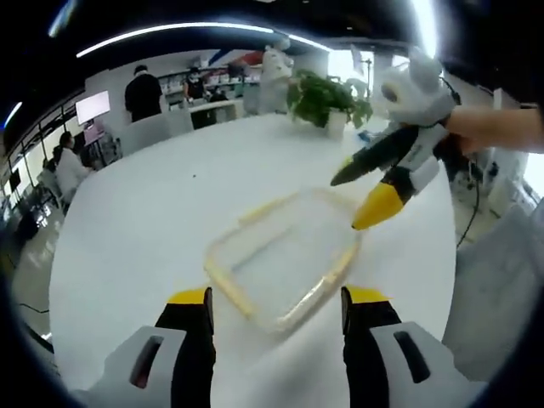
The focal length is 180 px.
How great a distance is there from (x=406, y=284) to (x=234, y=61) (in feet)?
17.577

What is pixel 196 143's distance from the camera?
731mm

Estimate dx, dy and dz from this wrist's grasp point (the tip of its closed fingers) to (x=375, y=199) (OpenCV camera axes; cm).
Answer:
(8.4, -5.5, 1.1)

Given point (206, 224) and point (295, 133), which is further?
point (295, 133)

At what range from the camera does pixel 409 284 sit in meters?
0.188

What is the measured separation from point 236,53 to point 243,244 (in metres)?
5.286

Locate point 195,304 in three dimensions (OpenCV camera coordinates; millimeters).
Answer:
(-44, 54, 79)

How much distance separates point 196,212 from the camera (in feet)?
1.086

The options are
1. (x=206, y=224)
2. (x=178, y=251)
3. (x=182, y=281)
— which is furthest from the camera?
(x=206, y=224)

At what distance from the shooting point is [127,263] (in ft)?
0.716

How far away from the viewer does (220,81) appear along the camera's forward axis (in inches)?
146.07

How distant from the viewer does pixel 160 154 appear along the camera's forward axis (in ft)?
2.172

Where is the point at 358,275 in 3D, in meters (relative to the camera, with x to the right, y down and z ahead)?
(0.110, 0.096, 0.214)

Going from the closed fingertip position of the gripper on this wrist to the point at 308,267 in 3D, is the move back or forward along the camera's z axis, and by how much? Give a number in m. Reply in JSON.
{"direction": "forward", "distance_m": 0.102}

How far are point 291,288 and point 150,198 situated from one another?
15.66 inches

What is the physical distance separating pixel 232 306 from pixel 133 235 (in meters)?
0.258

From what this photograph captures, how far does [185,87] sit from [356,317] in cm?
505.7

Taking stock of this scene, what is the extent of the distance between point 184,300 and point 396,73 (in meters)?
0.246

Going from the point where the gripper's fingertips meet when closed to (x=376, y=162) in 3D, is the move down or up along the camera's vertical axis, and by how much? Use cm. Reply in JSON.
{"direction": "up", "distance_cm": 10.2}

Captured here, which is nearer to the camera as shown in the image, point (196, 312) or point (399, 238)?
point (196, 312)

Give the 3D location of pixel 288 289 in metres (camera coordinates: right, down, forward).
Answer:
(0.014, 0.102, 0.200)

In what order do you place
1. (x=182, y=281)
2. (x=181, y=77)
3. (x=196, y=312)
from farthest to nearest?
1. (x=181, y=77)
2. (x=182, y=281)
3. (x=196, y=312)

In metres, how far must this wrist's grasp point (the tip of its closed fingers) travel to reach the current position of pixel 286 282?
0.096

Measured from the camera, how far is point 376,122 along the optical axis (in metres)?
1.030

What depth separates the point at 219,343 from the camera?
0.146m

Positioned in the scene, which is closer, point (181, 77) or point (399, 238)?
point (399, 238)

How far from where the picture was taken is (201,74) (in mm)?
3408
